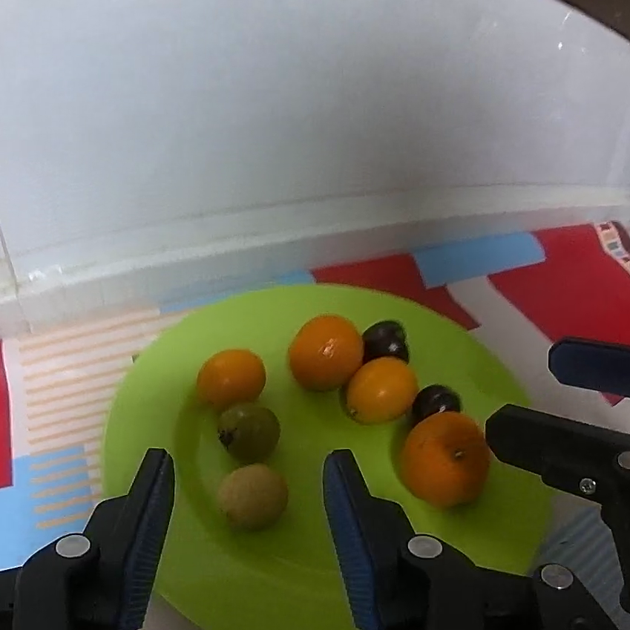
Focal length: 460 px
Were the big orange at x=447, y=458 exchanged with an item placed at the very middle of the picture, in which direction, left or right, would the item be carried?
Right
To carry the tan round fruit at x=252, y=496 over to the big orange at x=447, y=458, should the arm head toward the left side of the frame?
No
